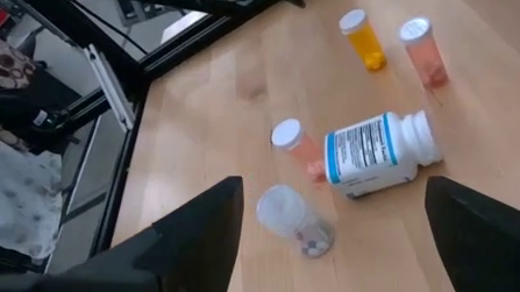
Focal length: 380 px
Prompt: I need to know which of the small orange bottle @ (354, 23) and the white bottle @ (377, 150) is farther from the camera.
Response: The small orange bottle.

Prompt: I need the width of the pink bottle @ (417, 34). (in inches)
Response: About 0.8 in.

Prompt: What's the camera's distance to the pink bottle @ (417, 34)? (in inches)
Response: About 11.6 in.

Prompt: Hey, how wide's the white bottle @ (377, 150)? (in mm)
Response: About 52 mm.

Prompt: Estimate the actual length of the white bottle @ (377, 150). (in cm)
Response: About 8.2 cm.

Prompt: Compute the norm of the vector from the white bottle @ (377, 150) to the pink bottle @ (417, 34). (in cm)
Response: About 9.8 cm.

